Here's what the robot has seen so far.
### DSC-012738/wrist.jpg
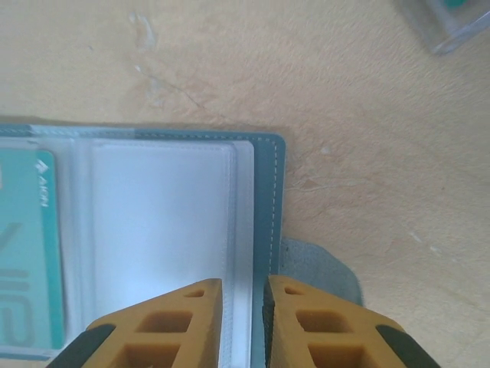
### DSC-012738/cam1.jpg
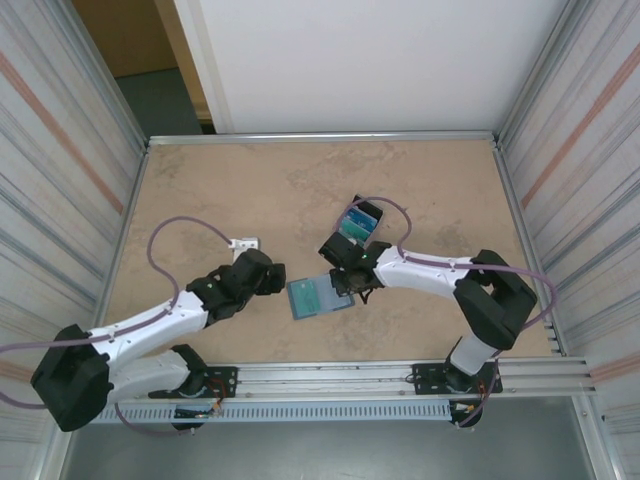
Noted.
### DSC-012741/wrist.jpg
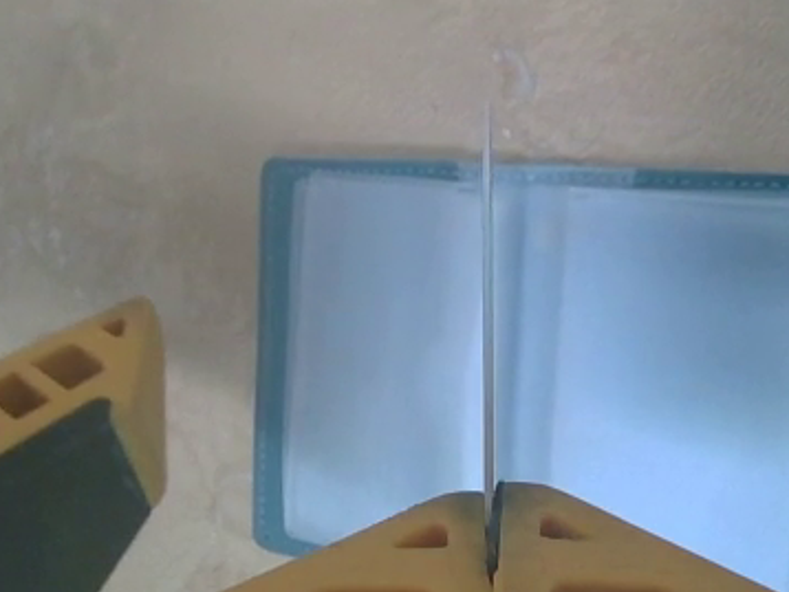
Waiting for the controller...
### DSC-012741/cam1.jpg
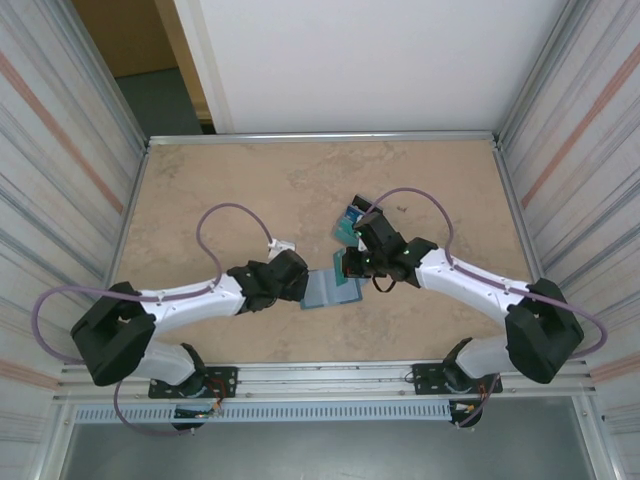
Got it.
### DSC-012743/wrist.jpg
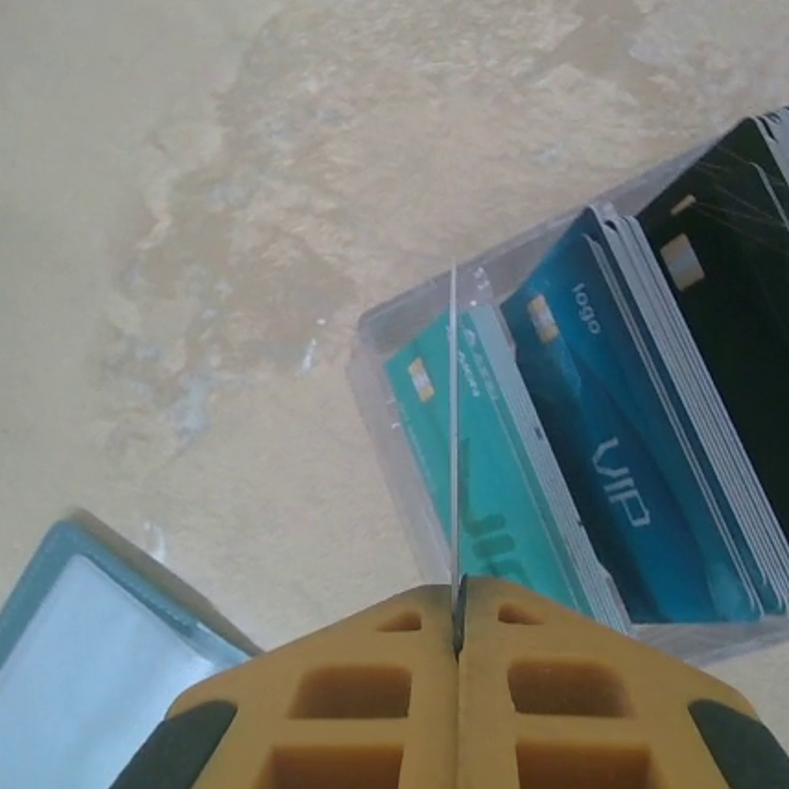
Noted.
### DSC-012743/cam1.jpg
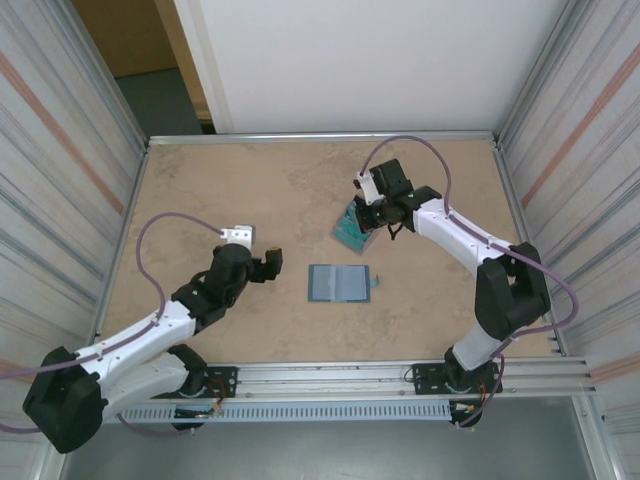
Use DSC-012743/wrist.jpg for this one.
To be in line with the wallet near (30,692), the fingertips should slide 13.8 centimeters to the left.
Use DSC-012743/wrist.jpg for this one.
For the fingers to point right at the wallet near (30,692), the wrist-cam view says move down.
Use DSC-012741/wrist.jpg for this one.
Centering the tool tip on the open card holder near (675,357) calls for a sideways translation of 3.7 centimeters to the right.
